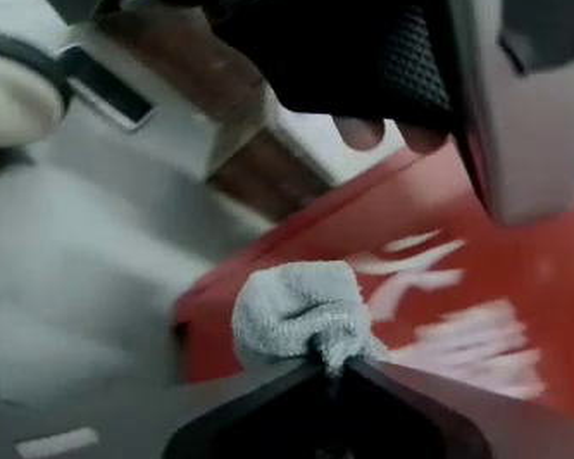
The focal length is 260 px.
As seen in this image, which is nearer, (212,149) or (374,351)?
(374,351)

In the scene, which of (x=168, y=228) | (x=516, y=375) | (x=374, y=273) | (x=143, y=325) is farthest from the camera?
(x=168, y=228)

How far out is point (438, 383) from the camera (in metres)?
0.05

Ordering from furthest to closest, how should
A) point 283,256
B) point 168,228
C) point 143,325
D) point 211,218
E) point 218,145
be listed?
point 218,145, point 211,218, point 168,228, point 143,325, point 283,256

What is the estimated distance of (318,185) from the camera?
42.7cm

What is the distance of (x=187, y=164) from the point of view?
0.41 metres

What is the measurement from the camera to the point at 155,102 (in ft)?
1.38

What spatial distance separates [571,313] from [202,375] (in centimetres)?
23.6

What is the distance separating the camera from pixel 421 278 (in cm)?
10.8

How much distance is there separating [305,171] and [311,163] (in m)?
0.02

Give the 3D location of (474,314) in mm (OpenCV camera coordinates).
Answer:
(74, 35, 85)

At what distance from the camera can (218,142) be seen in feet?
1.53

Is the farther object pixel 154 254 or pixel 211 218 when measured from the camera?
pixel 211 218

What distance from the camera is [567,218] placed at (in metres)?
0.07

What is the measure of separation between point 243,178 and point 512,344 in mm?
399

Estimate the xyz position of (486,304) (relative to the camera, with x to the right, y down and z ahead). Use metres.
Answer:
(0.079, 0.031, 0.083)

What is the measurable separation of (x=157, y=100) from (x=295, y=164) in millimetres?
276

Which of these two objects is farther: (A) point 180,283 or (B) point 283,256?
(A) point 180,283

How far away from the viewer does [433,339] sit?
0.306 feet

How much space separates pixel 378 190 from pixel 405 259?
50 mm

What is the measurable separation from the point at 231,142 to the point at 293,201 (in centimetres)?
14.1

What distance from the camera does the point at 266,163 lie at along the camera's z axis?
392mm

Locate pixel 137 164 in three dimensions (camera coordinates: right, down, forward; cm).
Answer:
(-20.2, -8.5, 33.2)
